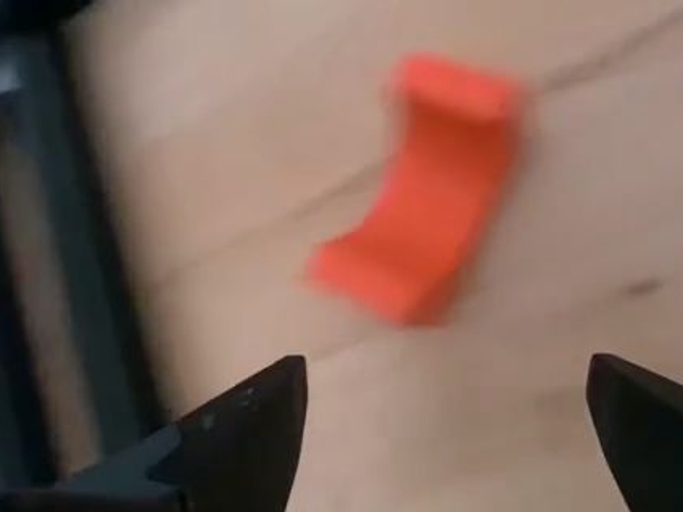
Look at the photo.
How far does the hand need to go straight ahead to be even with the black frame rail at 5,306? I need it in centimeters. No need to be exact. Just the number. 4
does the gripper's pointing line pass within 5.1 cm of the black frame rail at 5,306 nope
